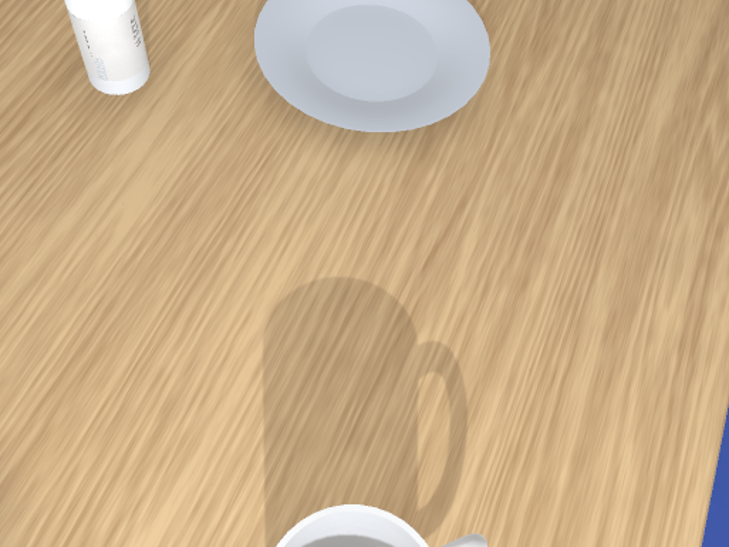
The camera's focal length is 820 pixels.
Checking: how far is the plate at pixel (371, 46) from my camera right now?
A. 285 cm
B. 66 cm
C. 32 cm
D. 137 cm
B. 66 cm
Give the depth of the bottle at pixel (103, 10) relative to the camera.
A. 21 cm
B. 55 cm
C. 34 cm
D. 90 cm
B. 55 cm
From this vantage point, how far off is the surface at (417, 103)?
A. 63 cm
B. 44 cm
A. 63 cm
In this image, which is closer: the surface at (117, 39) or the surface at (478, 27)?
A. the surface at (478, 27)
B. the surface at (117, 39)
B. the surface at (117, 39)
